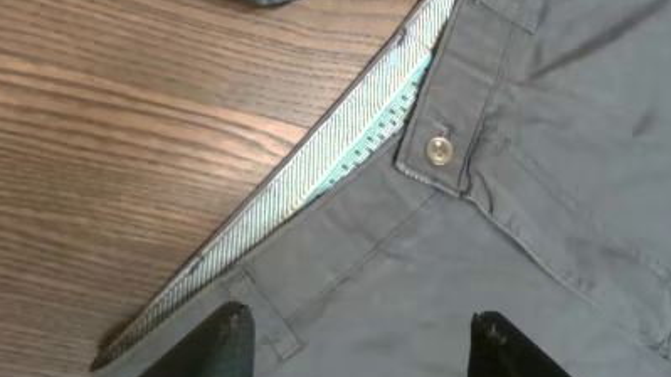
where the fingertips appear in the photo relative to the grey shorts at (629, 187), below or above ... below
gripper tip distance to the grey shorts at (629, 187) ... 0.291 m
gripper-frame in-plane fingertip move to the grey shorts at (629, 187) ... right by 0.163 m, down by 0.103 m
